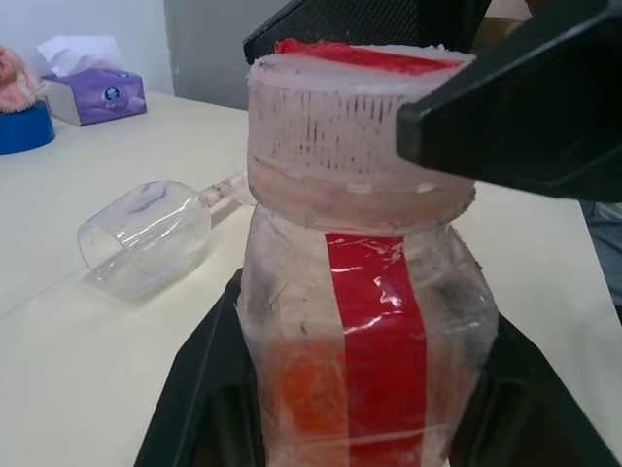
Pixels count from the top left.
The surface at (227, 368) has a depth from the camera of 0.058 m.
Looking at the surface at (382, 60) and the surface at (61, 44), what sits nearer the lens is the surface at (382, 60).
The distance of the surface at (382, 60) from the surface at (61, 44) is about 0.705 m.
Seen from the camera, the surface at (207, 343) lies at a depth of 0.063 m.
